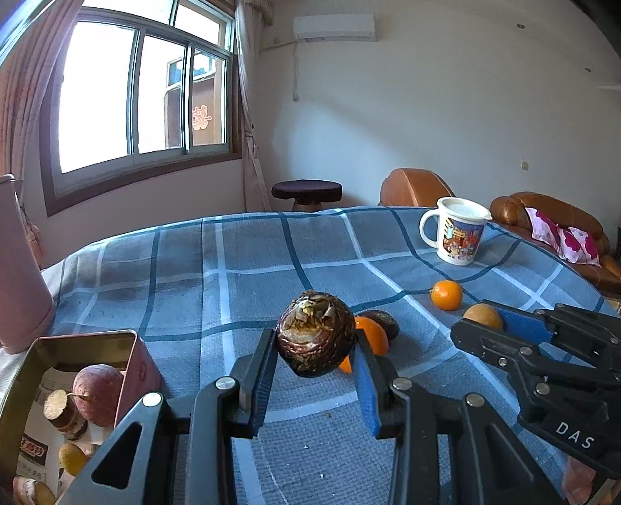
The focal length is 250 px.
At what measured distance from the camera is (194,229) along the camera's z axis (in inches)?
14.23

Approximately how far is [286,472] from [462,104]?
2879 mm

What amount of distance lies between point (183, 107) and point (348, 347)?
6.505 ft

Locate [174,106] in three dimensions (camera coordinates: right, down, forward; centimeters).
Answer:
(-96.7, -106.9, 138.5)

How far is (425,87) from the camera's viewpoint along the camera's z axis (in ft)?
6.228

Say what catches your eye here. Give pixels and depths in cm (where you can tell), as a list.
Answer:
- reddish root (97, 393)
- dark scaly fruit (316, 344): 9.9 cm
- tin (23, 381)
- checked cloth (243, 284): 30.4 cm

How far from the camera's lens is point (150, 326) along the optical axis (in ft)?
0.764

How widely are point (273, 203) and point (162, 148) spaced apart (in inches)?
51.89

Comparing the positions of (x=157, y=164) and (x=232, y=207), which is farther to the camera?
(x=232, y=207)

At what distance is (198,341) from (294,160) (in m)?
2.515

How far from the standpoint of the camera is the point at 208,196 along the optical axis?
5.989 ft

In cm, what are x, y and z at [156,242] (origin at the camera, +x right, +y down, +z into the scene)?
(-23.8, -2.0, 33.5)

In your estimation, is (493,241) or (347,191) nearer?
(493,241)

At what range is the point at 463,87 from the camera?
1790mm

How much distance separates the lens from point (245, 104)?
2002 millimetres

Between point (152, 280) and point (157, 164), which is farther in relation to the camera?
point (157, 164)

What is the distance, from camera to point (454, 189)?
2.269m

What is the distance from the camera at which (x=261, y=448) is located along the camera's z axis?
123 mm
